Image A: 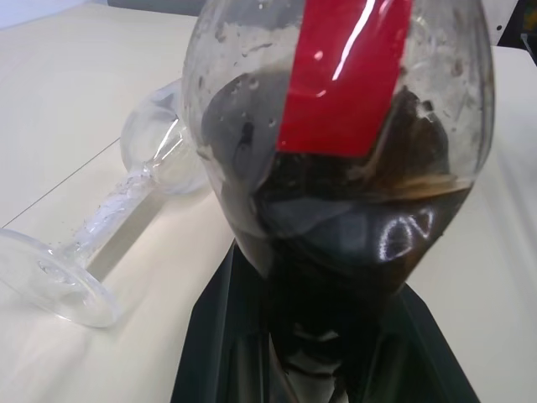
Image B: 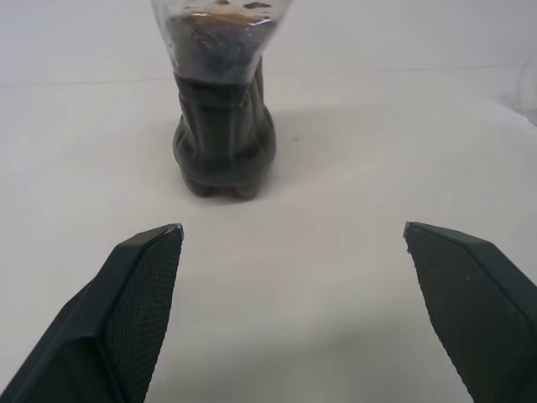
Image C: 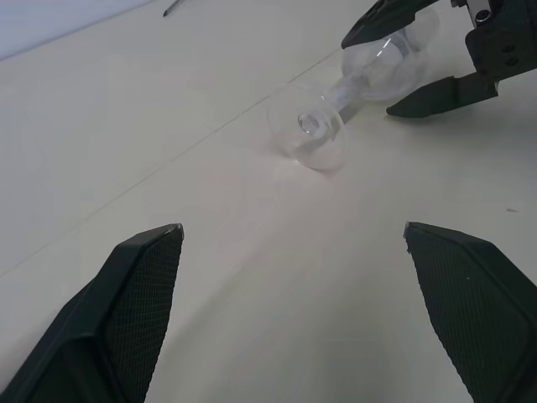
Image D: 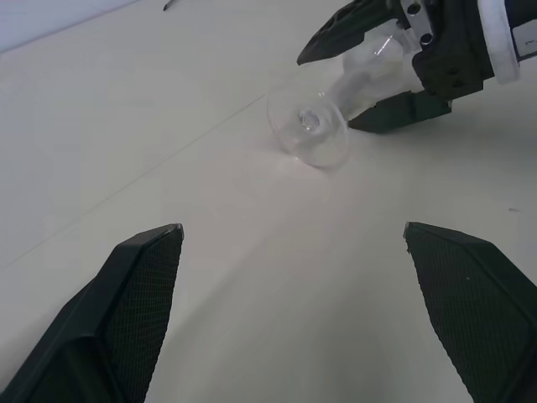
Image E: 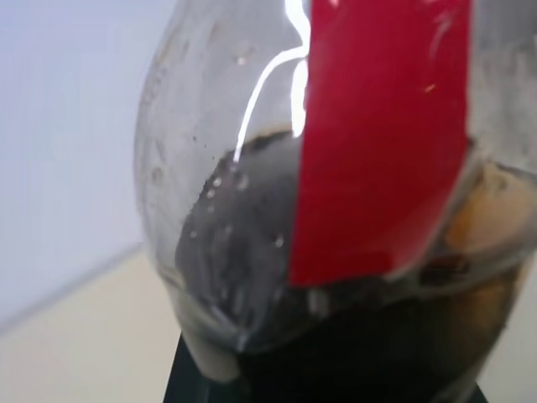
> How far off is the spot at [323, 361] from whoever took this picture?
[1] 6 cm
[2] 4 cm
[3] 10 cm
[1]
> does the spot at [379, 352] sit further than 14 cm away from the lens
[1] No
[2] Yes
[1]
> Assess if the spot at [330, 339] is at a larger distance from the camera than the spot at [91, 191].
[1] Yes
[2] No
[2]
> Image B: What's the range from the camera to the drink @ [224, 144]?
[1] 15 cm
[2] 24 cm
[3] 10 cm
[1]
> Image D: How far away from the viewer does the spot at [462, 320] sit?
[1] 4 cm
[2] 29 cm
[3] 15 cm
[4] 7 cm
[4]
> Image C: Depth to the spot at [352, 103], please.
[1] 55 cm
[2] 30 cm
[2]
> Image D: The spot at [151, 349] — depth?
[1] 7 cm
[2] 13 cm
[1]
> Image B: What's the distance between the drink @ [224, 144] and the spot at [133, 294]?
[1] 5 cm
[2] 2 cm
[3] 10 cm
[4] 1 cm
[3]
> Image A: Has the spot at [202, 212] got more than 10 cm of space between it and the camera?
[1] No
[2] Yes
[2]
